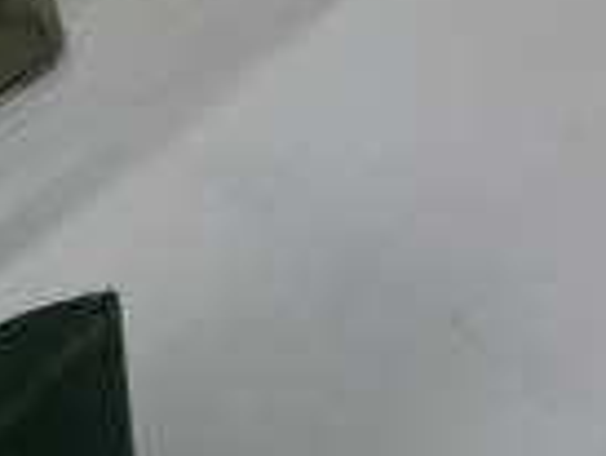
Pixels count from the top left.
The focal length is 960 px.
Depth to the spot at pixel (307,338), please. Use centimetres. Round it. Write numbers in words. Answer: Sixteen centimetres.
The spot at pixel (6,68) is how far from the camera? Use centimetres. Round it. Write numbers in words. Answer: Nineteen centimetres.
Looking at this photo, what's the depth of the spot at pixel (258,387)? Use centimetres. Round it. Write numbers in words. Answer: Fifteen centimetres.
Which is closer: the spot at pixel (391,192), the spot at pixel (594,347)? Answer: The spot at pixel (594,347).
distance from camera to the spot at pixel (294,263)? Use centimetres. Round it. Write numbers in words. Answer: Seventeen centimetres.
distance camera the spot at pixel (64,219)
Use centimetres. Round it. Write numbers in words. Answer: Eighteen centimetres.
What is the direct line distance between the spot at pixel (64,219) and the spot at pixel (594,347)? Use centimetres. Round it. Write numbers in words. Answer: Ten centimetres.
